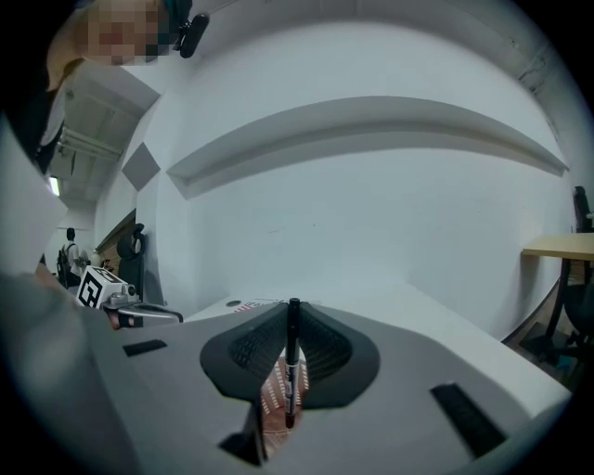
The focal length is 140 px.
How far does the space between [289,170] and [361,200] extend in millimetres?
341

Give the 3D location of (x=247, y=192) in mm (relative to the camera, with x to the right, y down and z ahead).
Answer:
(-244, -203, 640)

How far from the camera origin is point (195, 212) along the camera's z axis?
0.719 meters

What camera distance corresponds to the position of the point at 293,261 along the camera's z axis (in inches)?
22.75

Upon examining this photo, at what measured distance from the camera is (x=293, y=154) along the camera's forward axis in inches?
23.47

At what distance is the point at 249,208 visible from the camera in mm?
634

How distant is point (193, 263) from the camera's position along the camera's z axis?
27.95 inches

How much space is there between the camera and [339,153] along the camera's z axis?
0.552 meters

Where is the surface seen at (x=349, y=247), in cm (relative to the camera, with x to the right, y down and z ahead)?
(20.3, 5.0, 53.2)

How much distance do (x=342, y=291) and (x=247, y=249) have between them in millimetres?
458

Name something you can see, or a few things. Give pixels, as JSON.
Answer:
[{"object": "black pen", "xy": [291, 353]}]

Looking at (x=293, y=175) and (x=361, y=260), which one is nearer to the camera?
(x=361, y=260)

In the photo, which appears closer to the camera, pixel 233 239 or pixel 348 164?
pixel 348 164

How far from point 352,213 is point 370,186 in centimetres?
14.1

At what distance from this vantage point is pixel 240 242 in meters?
0.637

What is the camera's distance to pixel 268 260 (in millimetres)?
603

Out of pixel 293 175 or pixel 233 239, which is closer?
pixel 293 175

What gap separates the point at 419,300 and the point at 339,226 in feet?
1.247
